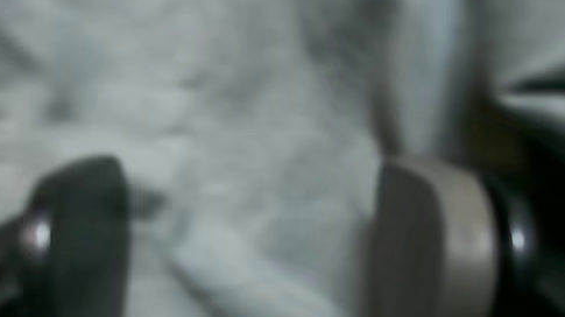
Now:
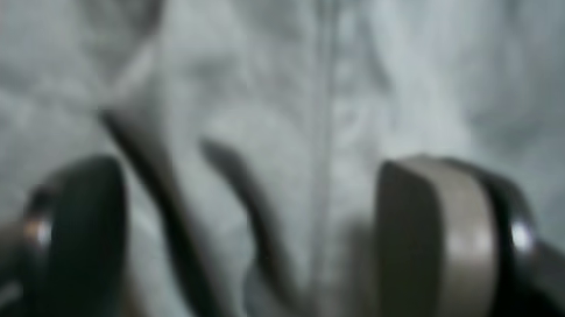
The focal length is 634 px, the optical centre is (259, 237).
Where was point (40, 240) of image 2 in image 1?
on the gripper
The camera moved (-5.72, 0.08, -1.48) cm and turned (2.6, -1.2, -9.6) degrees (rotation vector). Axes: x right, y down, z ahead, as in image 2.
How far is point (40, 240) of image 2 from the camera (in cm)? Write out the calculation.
Match in image 1: it moves with the camera, so can't triangulate
Depth by eye ≈ 8.4 cm
